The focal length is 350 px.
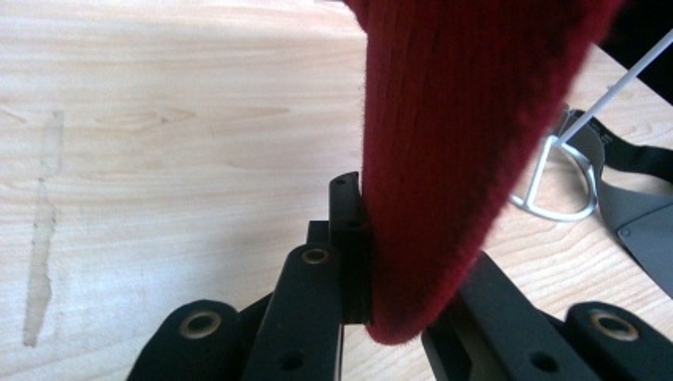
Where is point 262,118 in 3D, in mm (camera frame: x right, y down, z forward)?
(-57, -56, 266)

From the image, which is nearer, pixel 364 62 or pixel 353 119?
pixel 353 119

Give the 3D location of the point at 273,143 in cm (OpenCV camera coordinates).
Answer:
(-4.6, -3.5, 25.3)

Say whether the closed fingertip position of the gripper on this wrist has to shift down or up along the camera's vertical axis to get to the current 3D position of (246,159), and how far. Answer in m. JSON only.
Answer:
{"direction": "up", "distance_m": 0.029}

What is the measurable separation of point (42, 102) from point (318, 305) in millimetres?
261

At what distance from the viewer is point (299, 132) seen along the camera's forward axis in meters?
0.27

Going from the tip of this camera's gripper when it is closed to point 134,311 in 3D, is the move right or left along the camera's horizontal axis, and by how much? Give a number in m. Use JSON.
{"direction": "left", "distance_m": 0.106}

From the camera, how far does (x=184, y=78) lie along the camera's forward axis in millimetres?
271

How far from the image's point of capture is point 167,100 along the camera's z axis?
0.25 meters

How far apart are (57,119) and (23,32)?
0.10 m

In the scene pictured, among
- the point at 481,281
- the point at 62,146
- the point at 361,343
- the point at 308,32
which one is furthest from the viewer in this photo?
the point at 308,32

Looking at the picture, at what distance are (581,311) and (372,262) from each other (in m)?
0.04

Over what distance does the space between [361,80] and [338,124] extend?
7.4 centimetres

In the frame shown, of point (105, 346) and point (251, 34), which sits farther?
point (251, 34)

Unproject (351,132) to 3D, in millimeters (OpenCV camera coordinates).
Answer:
(12, -48, 282)

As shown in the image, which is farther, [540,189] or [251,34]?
[251,34]

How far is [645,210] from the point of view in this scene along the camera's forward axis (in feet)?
0.88

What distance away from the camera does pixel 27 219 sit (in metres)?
0.18

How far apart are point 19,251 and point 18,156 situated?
0.06 m

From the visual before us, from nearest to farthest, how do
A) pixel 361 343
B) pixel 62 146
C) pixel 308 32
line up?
pixel 361 343 → pixel 62 146 → pixel 308 32

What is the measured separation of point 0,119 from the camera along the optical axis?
0.21 metres

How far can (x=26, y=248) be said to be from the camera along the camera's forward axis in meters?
0.17

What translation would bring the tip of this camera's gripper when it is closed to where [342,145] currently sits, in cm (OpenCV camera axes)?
(-0.5, -4.3, 15.6)

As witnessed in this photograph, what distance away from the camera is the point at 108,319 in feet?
0.52

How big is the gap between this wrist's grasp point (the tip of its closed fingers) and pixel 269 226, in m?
0.11

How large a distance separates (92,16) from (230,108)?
0.500 feet

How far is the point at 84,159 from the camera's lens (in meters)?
0.21
